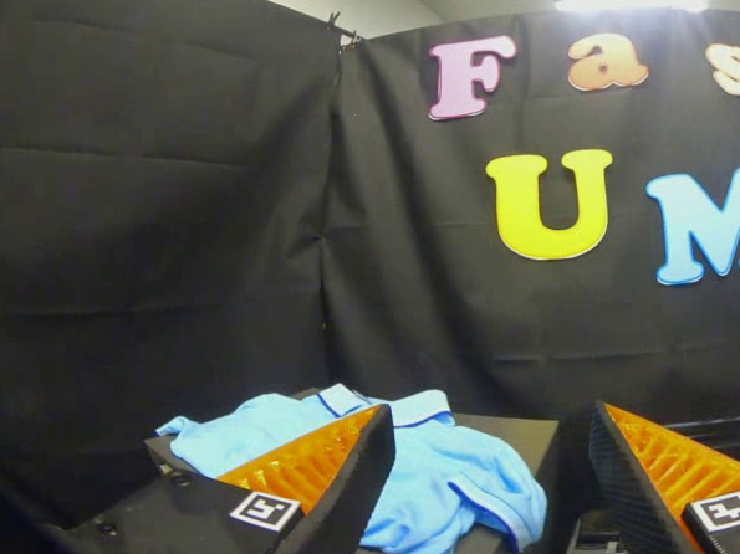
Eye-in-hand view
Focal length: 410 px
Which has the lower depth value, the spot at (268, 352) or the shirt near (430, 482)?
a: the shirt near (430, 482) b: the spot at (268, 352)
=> a
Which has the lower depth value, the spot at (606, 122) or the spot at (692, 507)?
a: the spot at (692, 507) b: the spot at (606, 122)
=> a
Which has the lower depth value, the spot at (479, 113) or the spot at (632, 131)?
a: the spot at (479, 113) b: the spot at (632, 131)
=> b
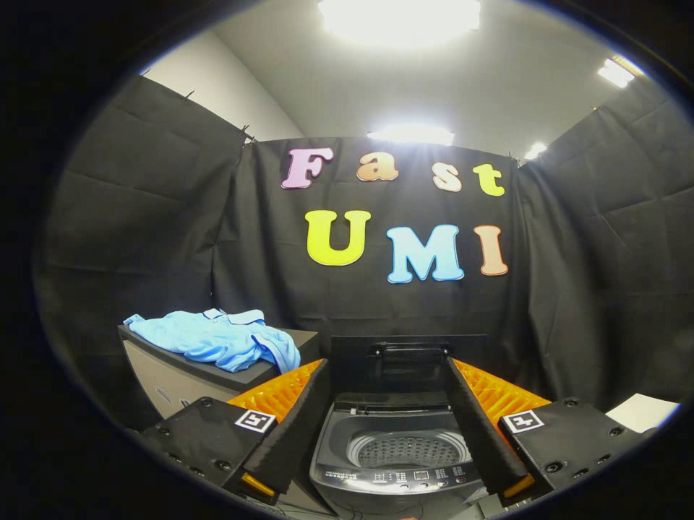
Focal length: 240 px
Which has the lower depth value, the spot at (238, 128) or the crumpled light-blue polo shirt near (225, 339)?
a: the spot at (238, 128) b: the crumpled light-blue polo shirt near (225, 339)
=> b
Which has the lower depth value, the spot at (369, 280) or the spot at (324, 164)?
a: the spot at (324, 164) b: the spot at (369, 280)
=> b
